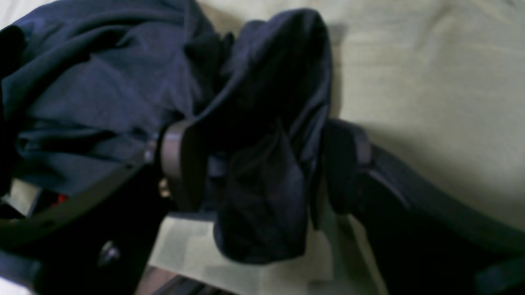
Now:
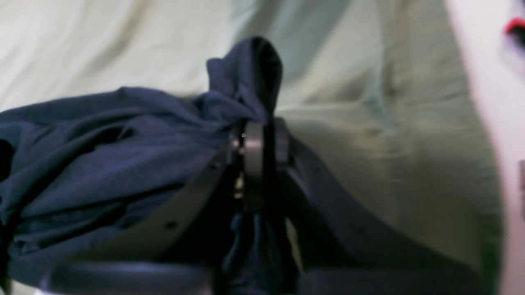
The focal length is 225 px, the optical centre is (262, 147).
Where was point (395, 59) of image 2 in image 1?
out of view
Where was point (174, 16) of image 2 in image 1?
out of view
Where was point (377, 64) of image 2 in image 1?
out of view
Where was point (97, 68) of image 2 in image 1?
out of view
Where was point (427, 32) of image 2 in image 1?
out of view
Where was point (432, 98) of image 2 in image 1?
out of view
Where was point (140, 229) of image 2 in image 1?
on the gripper
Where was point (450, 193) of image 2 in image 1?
out of view
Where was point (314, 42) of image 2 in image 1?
out of view
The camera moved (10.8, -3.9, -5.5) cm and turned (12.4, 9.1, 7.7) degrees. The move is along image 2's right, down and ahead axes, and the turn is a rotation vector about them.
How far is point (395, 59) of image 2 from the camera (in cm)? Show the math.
Same point in image 1: out of view, so can't triangulate
Estimated depth ≈ 17.5 cm
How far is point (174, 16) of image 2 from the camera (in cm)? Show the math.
Same point in image 1: out of view, so can't triangulate
Estimated depth ≈ 22.7 cm
